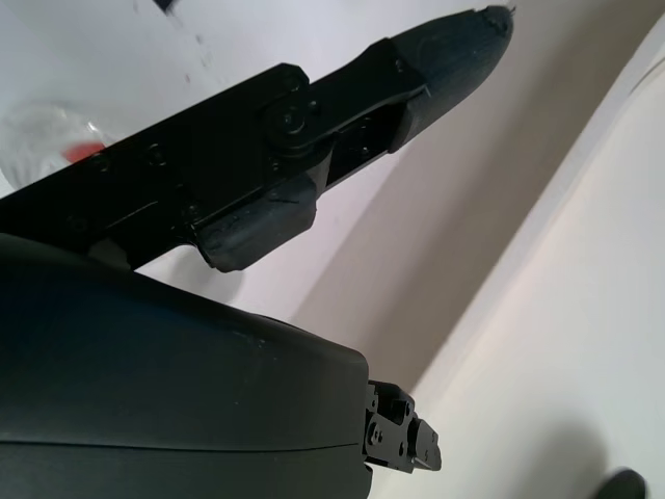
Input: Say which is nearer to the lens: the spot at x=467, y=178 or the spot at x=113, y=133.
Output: the spot at x=113, y=133
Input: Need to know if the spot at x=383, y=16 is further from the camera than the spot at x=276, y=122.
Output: yep
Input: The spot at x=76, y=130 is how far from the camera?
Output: 0.272 m
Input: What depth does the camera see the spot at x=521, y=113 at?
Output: 0.787 m
